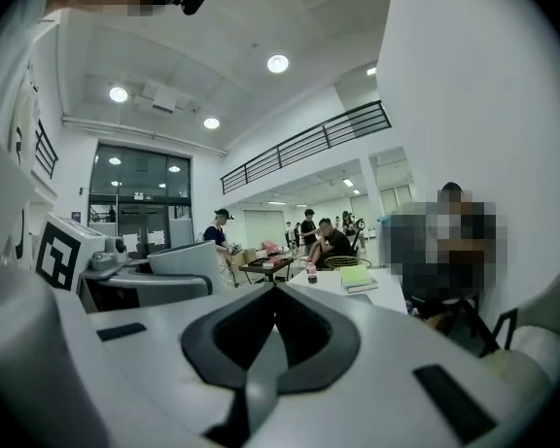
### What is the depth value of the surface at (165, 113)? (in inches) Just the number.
131.3

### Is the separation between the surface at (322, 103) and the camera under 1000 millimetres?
no

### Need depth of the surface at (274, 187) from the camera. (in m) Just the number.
4.229

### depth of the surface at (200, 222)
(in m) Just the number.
5.111

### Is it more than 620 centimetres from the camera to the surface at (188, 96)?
no

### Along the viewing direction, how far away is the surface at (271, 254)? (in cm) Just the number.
723.1

